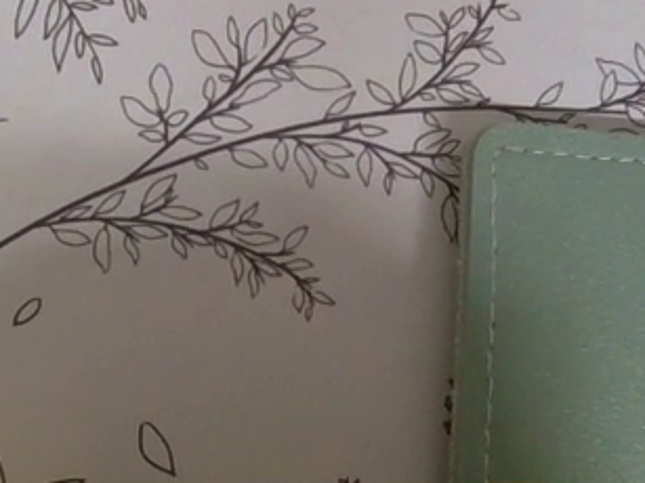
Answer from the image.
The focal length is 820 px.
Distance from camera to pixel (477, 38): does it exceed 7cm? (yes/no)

Yes.

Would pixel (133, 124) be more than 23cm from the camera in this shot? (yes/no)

No.

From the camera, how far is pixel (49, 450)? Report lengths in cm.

9.4cm.

